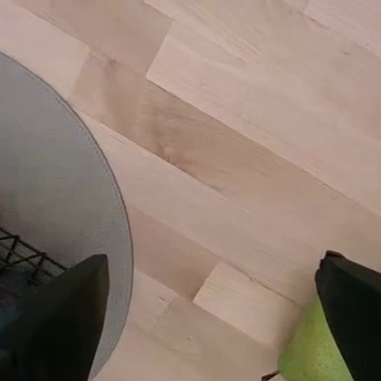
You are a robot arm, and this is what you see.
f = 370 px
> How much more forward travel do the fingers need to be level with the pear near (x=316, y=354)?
0.10 m.
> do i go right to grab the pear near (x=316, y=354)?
Yes.
